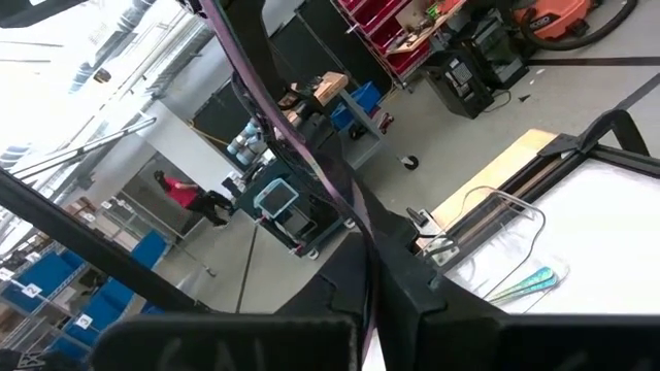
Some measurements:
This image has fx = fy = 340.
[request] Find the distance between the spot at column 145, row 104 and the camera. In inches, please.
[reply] 176.4 inches
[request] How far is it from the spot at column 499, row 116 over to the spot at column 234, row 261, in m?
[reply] 3.346 metres
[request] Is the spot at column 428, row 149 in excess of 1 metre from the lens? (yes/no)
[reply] yes
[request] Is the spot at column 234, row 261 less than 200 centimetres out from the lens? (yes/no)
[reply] no
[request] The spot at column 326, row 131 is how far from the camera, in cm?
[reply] 47.3 centimetres
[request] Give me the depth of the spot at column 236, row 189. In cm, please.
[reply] 269.2 centimetres
